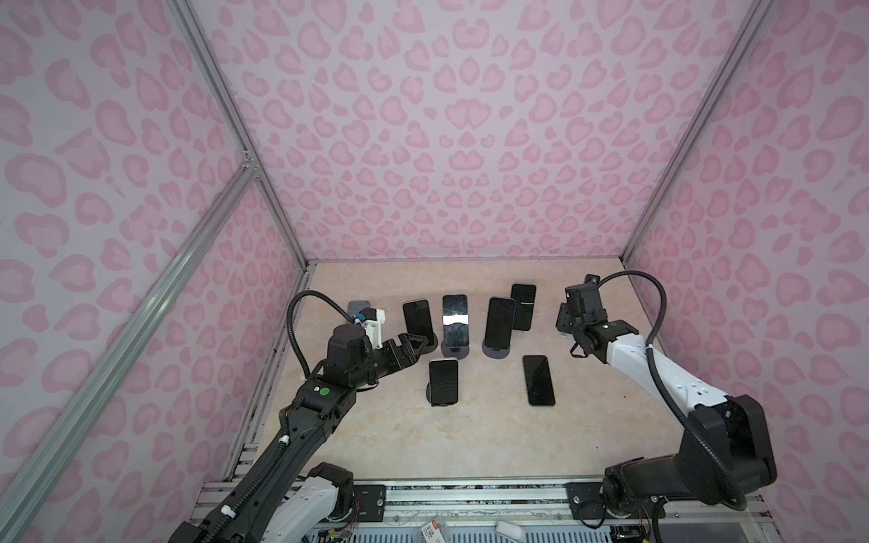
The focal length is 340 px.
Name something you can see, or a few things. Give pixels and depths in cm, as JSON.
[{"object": "blue-edged black phone", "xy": [501, 314], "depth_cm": 92.0}, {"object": "phone on left rear stand", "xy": [418, 315], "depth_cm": 91.3}, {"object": "purple-edged phone with glare", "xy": [455, 318], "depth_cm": 94.1}, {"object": "black front phone stand", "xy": [432, 404], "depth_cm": 86.1}]
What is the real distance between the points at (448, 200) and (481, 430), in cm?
68.2
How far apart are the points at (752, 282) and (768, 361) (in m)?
0.178
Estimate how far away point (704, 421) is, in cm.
42.6
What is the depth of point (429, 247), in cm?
121.8
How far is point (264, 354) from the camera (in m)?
1.031
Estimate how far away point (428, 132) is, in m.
0.924
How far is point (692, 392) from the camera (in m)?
0.472
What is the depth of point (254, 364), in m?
0.982
